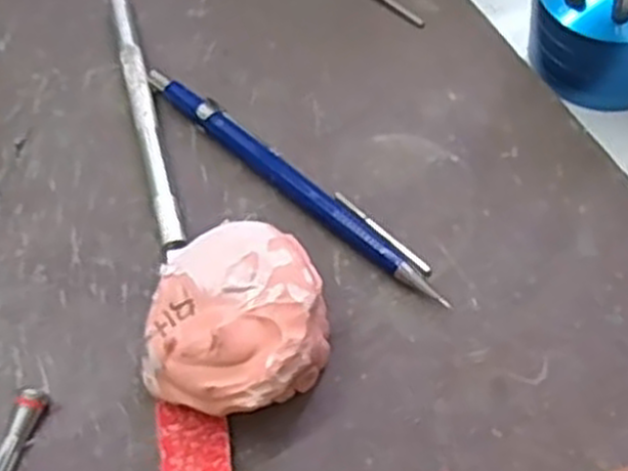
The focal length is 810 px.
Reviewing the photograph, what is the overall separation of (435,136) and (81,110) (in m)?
0.129

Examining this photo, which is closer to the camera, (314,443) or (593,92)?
(314,443)

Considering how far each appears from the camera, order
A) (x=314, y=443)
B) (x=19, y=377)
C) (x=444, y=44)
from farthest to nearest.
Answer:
1. (x=444, y=44)
2. (x=19, y=377)
3. (x=314, y=443)

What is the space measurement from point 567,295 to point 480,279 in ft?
0.093

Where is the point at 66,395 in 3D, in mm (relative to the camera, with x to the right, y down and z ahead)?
(-73, 50, 266)

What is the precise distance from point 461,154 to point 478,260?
0.042 meters

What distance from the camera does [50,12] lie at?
347mm

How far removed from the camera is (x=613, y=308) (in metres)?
0.246

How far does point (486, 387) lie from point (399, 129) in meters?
0.101

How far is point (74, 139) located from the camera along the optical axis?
1.031 feet

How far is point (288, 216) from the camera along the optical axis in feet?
0.932

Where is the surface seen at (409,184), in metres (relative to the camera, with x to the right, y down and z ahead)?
(0.035, -0.017, 0.282)

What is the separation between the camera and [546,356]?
0.796 feet

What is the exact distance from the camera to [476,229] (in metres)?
0.269

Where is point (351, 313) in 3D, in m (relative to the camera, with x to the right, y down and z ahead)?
(0.014, 0.026, 0.263)

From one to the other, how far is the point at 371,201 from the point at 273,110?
5.5 cm

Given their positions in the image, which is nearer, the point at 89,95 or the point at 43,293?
the point at 43,293

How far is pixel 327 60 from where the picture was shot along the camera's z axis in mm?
315

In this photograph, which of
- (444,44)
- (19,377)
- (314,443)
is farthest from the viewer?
(444,44)

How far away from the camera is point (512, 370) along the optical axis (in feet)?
0.796

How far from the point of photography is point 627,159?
0.289m

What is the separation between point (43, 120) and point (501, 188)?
0.167 meters

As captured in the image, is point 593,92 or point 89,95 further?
point 89,95
